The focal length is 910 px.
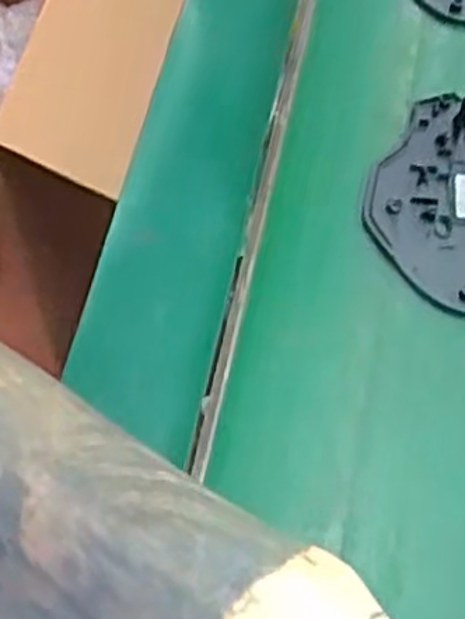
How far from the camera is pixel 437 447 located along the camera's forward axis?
0.33 m

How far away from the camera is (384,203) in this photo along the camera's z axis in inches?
14.98

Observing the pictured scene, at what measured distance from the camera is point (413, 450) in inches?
12.82

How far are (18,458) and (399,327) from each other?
17.6 cm

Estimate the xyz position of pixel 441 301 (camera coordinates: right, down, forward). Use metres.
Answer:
(0.083, -0.003, 0.360)

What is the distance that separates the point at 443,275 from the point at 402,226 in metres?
0.03

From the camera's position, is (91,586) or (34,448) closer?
(91,586)

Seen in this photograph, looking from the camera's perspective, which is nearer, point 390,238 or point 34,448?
point 34,448

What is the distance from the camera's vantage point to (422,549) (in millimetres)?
303

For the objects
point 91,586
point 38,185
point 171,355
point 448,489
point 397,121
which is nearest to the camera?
point 91,586

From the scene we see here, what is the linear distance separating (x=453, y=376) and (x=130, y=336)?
0.13 metres

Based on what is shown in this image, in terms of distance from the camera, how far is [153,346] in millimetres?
367

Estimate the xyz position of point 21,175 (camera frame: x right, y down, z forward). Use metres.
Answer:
(-0.120, -0.075, 0.529)

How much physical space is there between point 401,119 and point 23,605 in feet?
0.90

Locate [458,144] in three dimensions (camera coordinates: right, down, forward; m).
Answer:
(0.098, -0.071, 0.402)

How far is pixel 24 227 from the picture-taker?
1.775ft

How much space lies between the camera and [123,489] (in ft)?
0.73

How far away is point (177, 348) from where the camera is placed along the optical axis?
1.212 ft

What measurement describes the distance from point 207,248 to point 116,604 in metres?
0.19

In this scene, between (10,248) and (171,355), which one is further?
(10,248)

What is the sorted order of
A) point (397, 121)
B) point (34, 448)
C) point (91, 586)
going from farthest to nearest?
point (397, 121), point (34, 448), point (91, 586)

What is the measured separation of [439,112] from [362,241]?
81mm

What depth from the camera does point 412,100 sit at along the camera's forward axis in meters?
0.42
